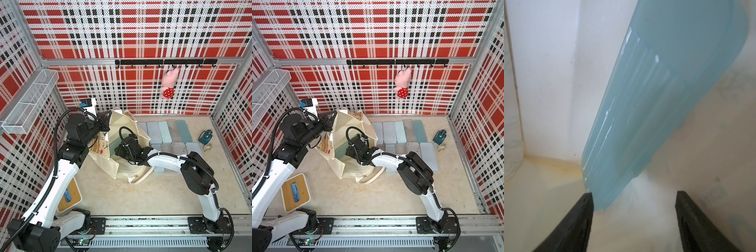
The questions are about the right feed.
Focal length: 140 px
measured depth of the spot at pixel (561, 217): 7.8 inches
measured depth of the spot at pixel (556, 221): 7.7 inches
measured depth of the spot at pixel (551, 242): 2.6 inches
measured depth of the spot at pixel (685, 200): 3.6 inches
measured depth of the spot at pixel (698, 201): 4.5 inches
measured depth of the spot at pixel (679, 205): 3.8 inches
